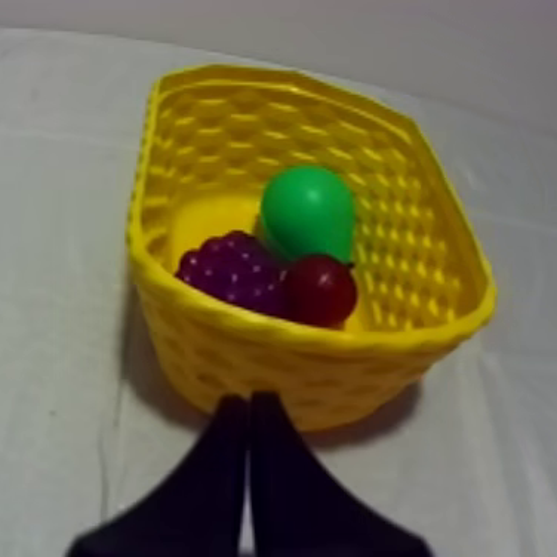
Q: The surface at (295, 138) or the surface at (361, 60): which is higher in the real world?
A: The surface at (295, 138).
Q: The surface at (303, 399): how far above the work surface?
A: 0.057 m.
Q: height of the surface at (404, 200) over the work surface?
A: 0.063 m.
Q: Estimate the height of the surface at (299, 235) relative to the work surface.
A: 0.034 m.
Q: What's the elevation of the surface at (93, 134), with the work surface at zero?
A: 0.000 m.
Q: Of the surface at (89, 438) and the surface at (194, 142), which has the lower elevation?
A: The surface at (89, 438).
